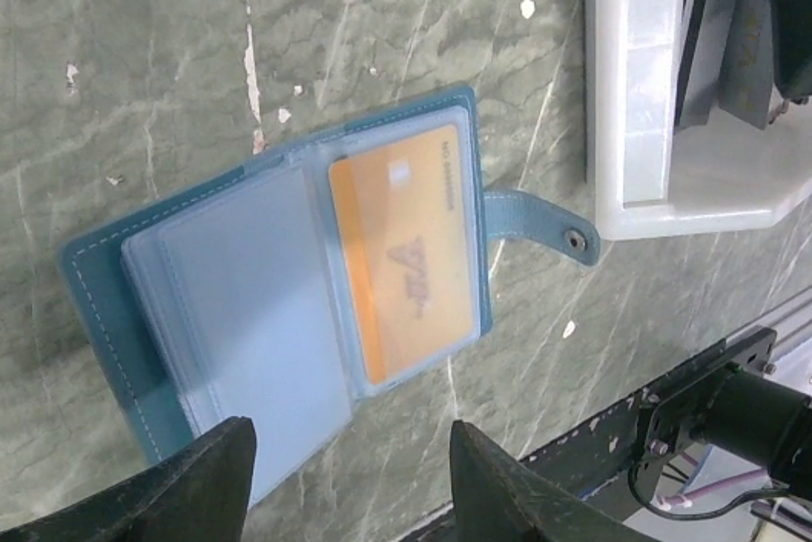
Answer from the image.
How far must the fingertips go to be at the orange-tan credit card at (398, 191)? 95mm
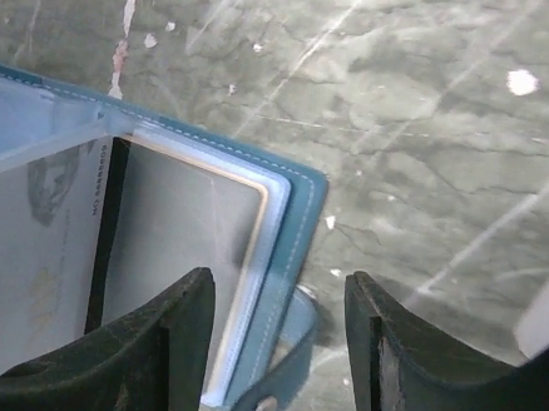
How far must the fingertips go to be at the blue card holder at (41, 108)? 97mm
